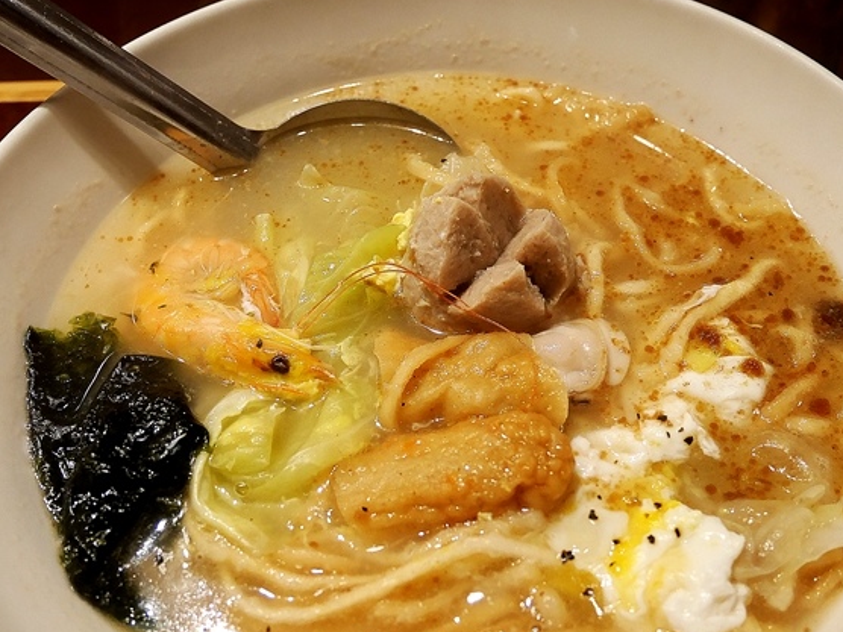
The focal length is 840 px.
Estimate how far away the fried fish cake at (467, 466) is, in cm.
17.2
